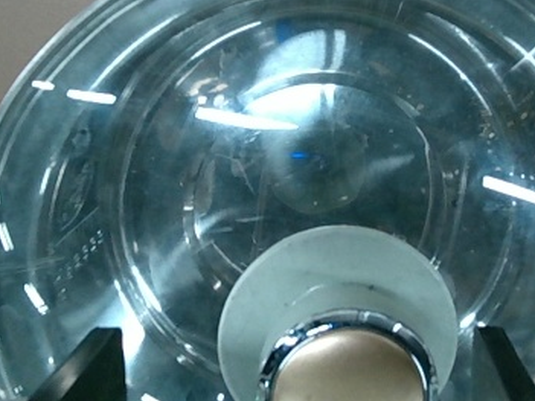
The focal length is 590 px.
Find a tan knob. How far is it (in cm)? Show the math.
Pixel: (348, 392)
Edges: (270, 398), (426, 398)
Size in the image = 426 - 270 = 156 px
Actual size ≈ 3.6 cm
Depth = focal length * actual size / size in the image = 590 * 3.6 / 156 = 13.6 cm
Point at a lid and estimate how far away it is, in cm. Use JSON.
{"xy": [526, 177], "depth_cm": 20.9}
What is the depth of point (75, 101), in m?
0.184
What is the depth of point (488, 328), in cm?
14.4
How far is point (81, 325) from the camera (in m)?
0.209
